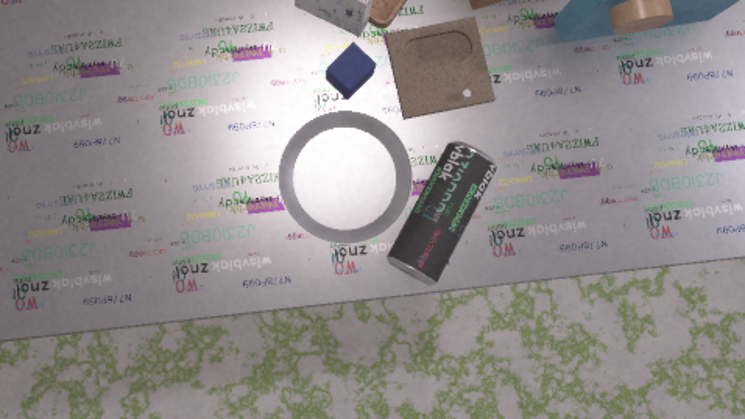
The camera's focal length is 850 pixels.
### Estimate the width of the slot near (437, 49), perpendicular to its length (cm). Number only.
3

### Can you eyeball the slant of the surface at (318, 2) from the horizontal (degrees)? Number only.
90

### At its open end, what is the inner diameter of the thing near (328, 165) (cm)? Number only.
13

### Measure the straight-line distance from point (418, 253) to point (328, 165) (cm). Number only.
13

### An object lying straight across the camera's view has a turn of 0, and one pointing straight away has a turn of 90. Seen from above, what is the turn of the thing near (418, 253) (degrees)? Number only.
61

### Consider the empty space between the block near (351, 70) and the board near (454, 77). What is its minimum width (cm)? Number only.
2

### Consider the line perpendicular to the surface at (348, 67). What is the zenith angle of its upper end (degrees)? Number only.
0

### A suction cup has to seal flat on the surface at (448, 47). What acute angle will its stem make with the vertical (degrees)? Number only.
0

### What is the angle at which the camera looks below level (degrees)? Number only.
84

